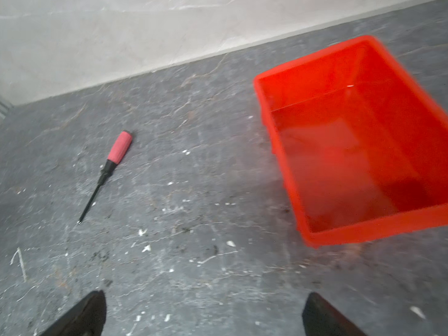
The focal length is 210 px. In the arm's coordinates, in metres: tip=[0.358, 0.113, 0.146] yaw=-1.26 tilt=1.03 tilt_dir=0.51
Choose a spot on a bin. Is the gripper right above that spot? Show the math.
Bin: at (400, 228)
Going straight down, the gripper lands at: (246, 307)
Error right in the image: about 0.121 m
Error up in the image: about 0.042 m
Image right, in the arm's axes = (cos(yaw), sin(yaw)) = (cos(-1.26), sin(-1.26)) = (0.306, -0.952)
Image up, in the arm's axes = (-sin(yaw), cos(yaw)) = (0.952, 0.306)
Move = error right * image right + error up * image up = 0.121 * (0.306, -0.952) + 0.042 * (0.952, 0.306) = (0.077, -0.102) m
New position = tip + move = (0.358, 0.113) + (0.077, -0.102) = (0.435, 0.011) m
Length of the move = sqrt(0.077^2 + (-0.102)^2) = 0.128 m
Lined up (within 0.02 m)? 0.128 >= 0.02, so no
